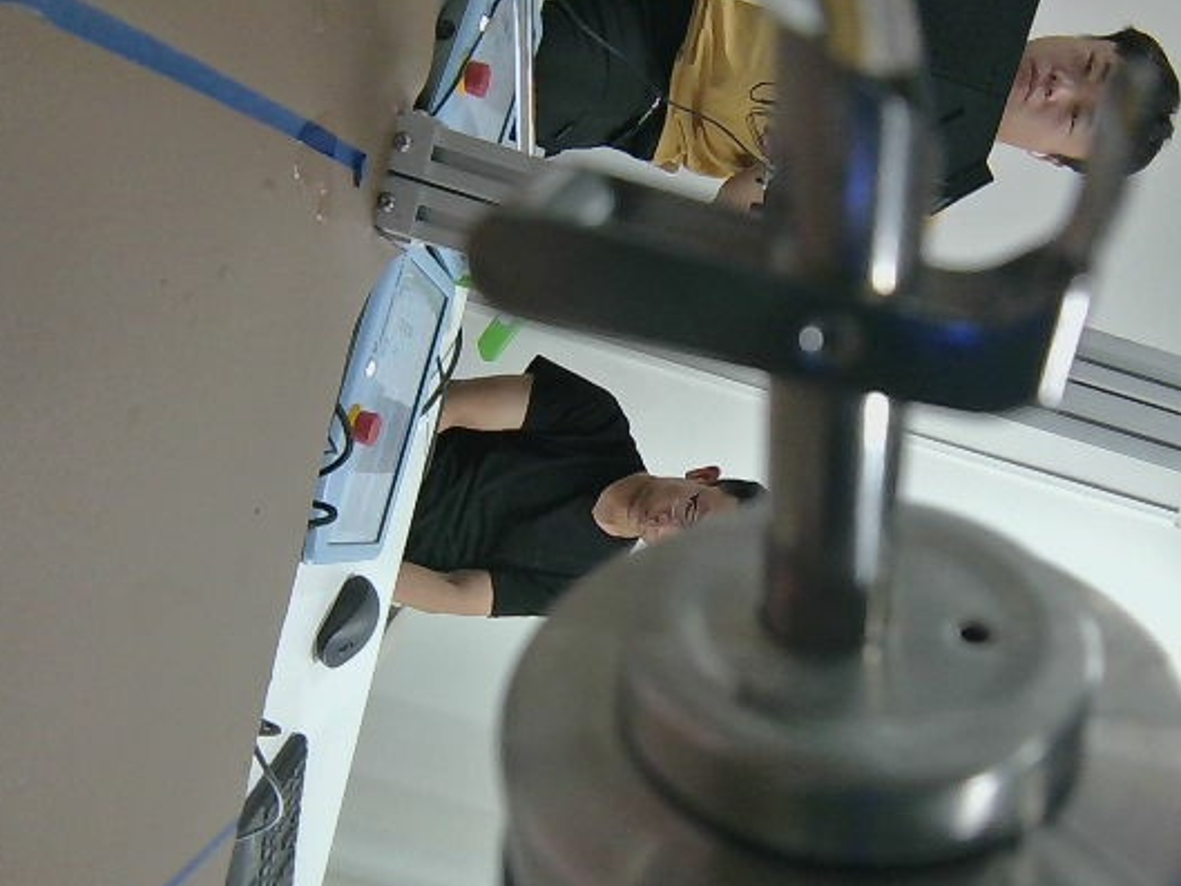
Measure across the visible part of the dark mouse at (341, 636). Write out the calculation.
True span ≈ 9.4 cm
Opposite edges: (326, 665), (370, 584)
Apparent span = √((370 - 326)² + (665 - 584)²) = 92 px
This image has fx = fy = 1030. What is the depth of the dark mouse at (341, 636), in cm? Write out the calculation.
Distance = focal length × true span / apparent span = 1030 × 9.4 / 92 = 105.2 cm
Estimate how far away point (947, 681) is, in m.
0.116
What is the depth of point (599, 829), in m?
0.112
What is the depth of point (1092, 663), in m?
0.121
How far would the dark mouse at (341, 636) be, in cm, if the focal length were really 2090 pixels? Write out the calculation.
Distance = focal length × true span / apparent span = 2090 × 9.4 / 92 = 213.5 cm
